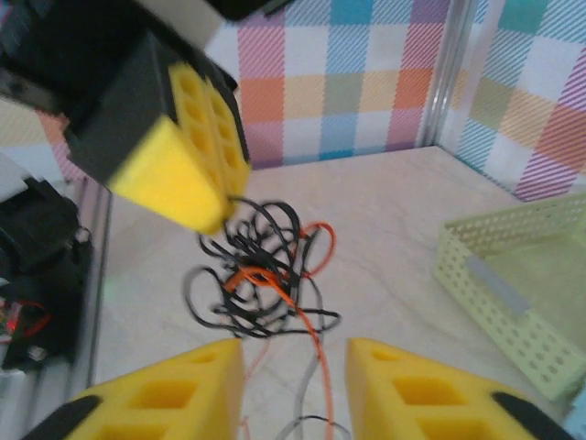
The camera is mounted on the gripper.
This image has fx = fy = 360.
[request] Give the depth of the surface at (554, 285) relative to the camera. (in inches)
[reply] 18.6in
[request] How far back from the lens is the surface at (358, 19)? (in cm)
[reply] 67.6cm
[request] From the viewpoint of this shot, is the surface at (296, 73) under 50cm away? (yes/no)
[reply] no
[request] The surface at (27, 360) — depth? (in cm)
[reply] 36.6cm
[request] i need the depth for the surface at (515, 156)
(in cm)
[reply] 68.1cm
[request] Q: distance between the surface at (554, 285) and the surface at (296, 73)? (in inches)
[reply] 21.7in
